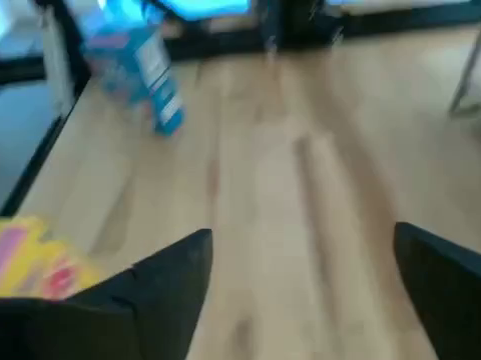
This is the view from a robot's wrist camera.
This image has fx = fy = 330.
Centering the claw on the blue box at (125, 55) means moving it 16.6 centimetres to the left and 6.0 centimetres up.
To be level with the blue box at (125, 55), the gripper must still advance 27.0 centimetres.
